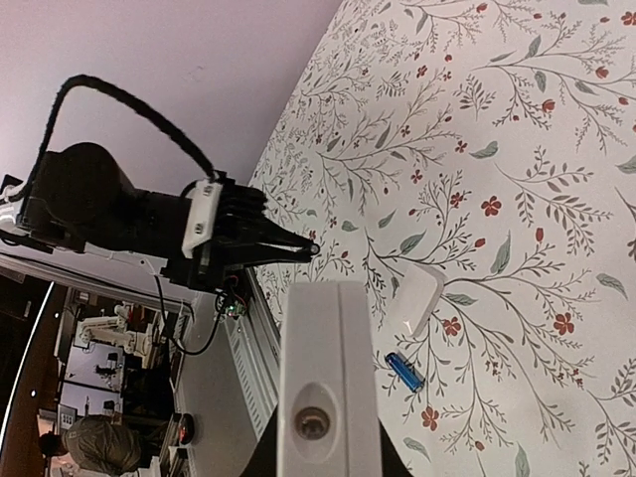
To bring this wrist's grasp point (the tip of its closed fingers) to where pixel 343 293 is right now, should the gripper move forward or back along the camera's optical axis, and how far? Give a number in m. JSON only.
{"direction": "back", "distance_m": 0.034}

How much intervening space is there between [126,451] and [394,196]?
2956mm

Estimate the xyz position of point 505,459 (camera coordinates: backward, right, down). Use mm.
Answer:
(-166, 121, 145)

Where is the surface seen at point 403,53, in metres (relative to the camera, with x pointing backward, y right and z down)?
(-0.381, 0.108, -0.235)

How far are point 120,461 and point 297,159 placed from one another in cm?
285.2

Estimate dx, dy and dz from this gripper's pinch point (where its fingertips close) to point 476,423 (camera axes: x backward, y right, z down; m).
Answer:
(-0.101, 0.108, 0.076)

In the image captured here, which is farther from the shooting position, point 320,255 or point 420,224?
point 320,255

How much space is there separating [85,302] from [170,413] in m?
3.024

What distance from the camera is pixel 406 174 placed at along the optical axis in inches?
12.85

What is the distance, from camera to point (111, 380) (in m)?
3.133

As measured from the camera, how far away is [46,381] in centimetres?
330.4

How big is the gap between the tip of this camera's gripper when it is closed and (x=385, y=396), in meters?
0.206

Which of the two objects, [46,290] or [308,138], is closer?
[308,138]

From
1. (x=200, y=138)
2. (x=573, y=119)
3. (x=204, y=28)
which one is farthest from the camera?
(x=200, y=138)

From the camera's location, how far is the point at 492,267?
0.730 feet

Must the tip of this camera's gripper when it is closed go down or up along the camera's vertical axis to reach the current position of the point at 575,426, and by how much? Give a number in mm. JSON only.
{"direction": "down", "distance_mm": 58}

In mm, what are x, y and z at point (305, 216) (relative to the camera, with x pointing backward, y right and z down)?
(-478, -20, -30)

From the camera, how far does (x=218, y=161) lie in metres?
0.742

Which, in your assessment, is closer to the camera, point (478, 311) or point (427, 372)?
point (478, 311)

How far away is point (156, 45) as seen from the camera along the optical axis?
1.876 ft

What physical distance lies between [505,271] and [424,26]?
32.3 centimetres

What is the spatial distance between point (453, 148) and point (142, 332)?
58.31 inches

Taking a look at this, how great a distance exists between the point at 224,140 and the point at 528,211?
663 millimetres

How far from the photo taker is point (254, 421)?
0.439 meters

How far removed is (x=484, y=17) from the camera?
275 mm

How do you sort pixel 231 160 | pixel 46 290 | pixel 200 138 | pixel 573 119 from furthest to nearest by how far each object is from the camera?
pixel 46 290, pixel 231 160, pixel 200 138, pixel 573 119

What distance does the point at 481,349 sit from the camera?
0.693 feet
